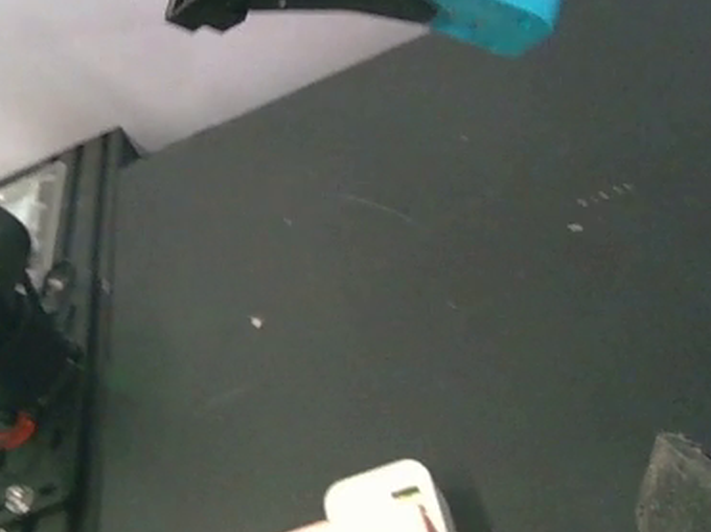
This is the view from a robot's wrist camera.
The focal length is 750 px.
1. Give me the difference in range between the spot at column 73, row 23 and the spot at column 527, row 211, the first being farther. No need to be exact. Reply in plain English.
The spot at column 73, row 23 is farther by 18 cm.
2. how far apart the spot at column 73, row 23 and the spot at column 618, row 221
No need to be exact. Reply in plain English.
That's roughly 49 cm.
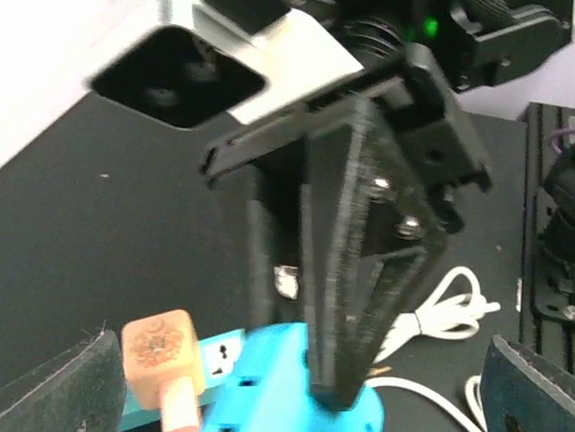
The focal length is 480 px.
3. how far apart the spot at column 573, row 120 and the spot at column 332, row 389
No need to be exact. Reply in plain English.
That's roughly 76 cm.
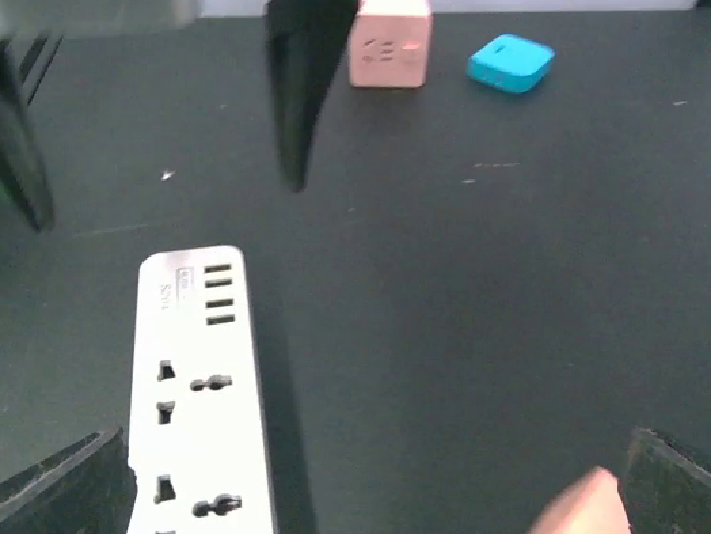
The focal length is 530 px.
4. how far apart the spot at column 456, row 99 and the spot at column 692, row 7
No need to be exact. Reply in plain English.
That's roughly 43 cm.
